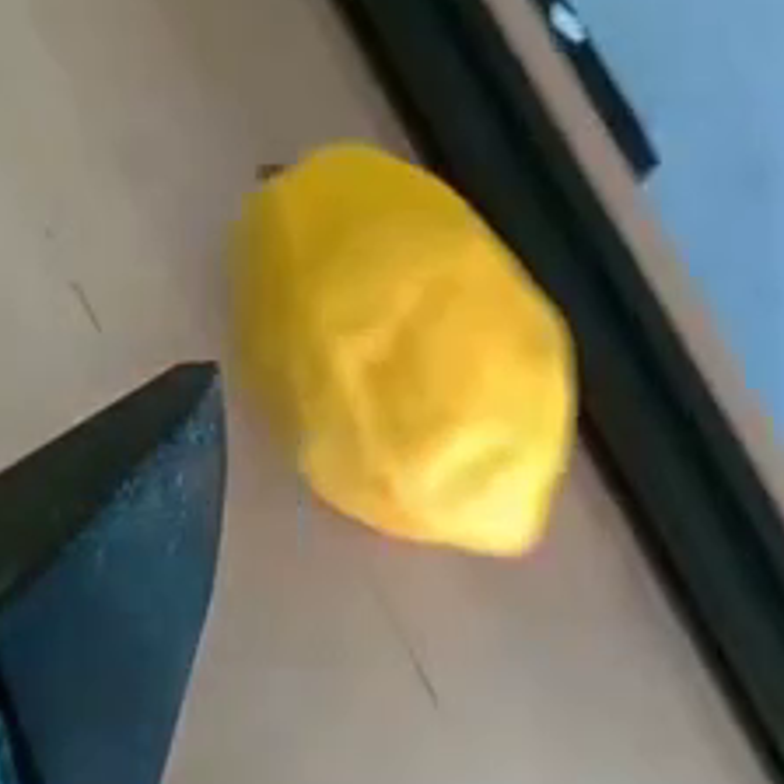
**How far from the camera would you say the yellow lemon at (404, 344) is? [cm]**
16.3 cm.

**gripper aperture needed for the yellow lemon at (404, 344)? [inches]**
1.7 in.

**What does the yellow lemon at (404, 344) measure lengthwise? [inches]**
2.7 in.

